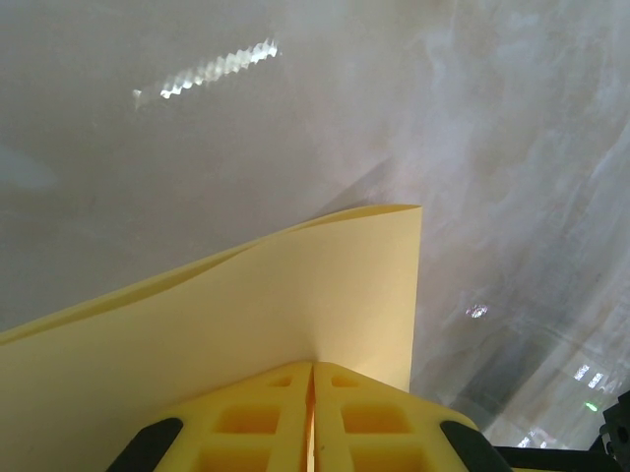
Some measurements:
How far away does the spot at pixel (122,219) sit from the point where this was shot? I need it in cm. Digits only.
5.9

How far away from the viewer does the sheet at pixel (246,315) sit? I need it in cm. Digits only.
7.6

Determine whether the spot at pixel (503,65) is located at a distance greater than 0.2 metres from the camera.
no

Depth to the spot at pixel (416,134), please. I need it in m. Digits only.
0.088

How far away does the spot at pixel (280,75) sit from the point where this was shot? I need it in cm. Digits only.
6.5

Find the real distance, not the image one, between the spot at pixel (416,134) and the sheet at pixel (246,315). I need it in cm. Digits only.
5.5

